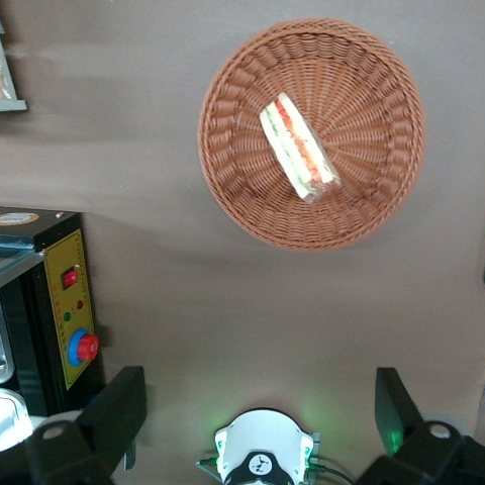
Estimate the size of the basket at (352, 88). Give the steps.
Real span ≈ 29.0 cm
Edge pixels: (311, 19), (311, 250)
Span in pixels = 250 - 19 = 231 px
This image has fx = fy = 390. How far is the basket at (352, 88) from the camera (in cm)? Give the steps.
Distance = focal length × real span / span in pixels = 390 × 29.0 / 231 = 49.0 cm
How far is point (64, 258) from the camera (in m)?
0.562
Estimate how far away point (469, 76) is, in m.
0.525
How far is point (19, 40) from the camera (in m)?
0.526
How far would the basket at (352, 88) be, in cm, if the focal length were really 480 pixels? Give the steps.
Distance = focal length × real span / span in pixels = 480 × 29.0 / 231 = 60.3 cm
